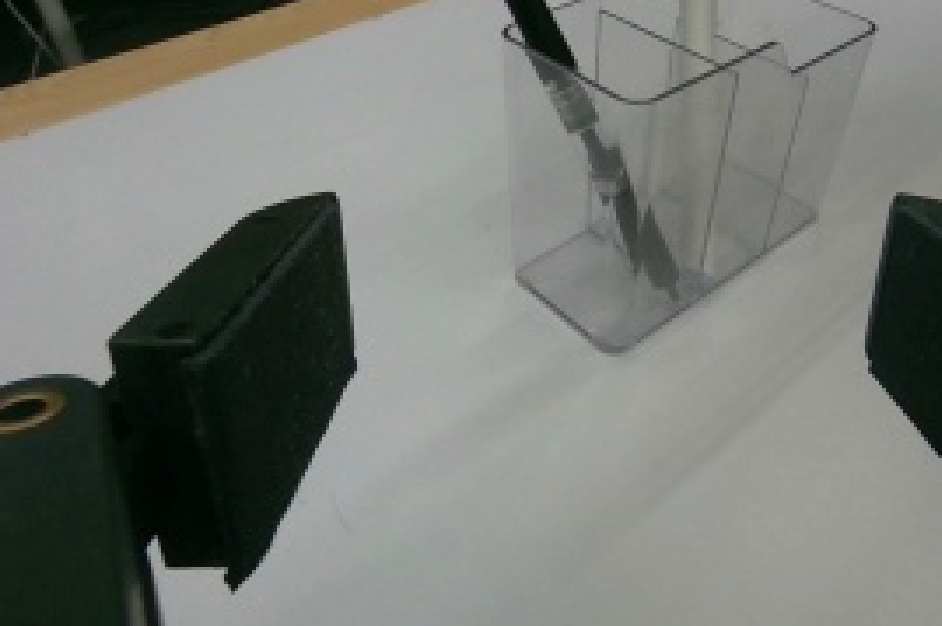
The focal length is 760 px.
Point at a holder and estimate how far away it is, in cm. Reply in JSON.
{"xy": [723, 120], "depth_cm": 22.9}
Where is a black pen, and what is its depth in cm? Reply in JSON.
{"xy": [649, 257], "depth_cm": 24.3}
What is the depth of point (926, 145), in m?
0.370
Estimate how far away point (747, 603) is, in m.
0.205
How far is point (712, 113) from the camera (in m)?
0.222
